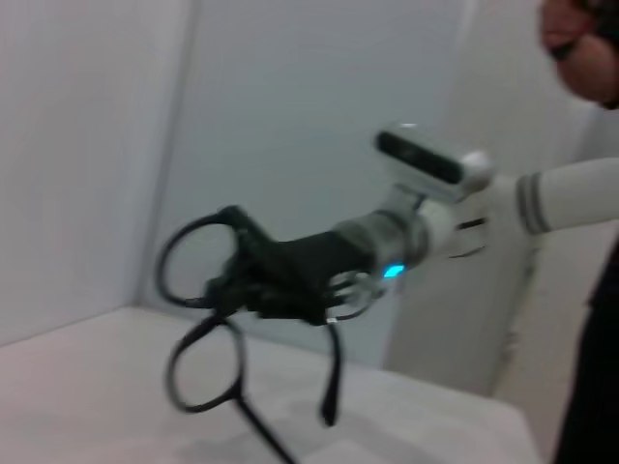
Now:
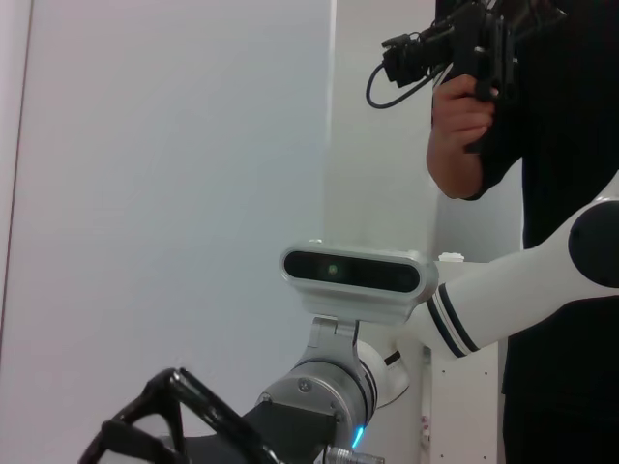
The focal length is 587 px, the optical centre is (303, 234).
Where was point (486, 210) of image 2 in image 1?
out of view
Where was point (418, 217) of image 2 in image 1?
[550, 139]
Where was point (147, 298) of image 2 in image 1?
[274, 167]
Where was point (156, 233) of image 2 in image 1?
[287, 113]
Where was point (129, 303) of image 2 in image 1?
[259, 169]
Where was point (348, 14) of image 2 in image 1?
out of view
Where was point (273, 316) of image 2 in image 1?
[376, 199]
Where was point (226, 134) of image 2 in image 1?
[360, 29]
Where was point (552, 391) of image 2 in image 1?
out of view
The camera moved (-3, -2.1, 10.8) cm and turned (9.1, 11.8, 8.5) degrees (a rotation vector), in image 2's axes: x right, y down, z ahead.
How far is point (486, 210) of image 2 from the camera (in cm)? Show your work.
Same point in image 1: out of view, so can't triangulate
Depth by eye ~ 259.7 cm
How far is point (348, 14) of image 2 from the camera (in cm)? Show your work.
Same point in image 1: out of view, so can't triangulate
Depth by eye ~ 207.6 cm
